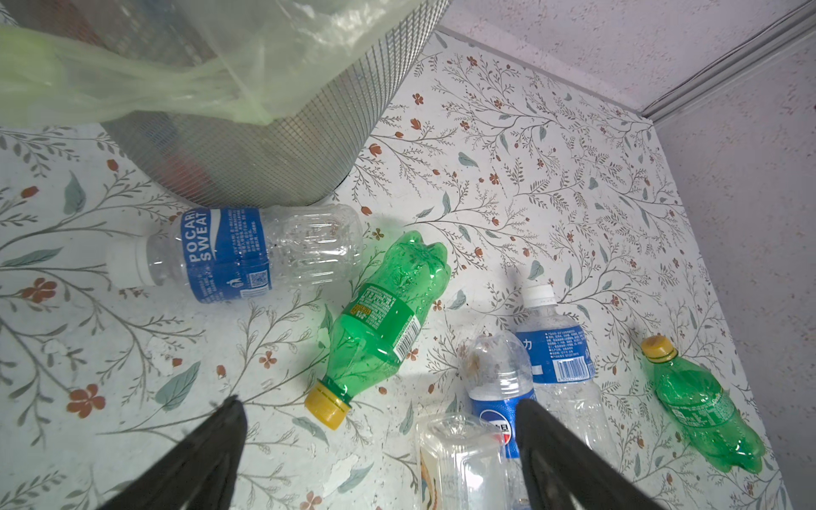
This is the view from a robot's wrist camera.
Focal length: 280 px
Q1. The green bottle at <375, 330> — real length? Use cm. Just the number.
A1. 15.2

